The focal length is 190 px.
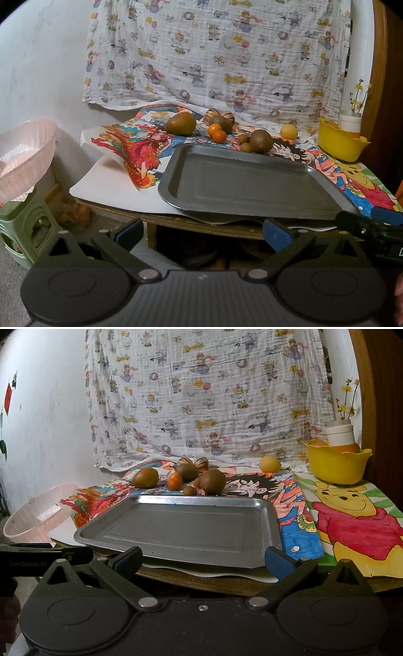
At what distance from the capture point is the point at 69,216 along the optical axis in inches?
33.09

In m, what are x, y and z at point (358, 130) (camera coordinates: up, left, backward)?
(0.138, -0.490, -0.426)

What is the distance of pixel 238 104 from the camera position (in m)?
0.578

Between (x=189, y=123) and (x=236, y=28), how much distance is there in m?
0.373

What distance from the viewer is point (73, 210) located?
0.862 metres

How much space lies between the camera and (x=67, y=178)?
828mm

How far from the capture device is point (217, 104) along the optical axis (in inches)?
22.84

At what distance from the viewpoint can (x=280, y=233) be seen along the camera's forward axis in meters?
0.104

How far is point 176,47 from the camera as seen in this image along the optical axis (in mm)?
500

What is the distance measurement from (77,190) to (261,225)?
23.9 centimetres

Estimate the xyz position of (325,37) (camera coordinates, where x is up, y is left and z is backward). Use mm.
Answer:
(486, -434, -417)

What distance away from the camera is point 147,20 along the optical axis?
0.454 metres

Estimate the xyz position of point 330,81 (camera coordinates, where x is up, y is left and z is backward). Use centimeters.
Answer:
(34.1, -46.7, -50.4)

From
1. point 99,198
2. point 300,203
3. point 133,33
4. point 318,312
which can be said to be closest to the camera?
point 318,312

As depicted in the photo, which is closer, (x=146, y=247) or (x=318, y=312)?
(x=318, y=312)

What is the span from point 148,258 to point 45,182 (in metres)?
0.920

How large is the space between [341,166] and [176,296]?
0.594 meters

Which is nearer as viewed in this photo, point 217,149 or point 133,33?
point 217,149

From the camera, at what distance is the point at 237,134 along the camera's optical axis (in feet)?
1.620

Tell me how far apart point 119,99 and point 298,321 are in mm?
717

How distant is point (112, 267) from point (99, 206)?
0.172m

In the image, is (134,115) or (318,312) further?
(134,115)

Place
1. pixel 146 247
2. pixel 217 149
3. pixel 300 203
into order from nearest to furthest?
pixel 300 203 → pixel 146 247 → pixel 217 149
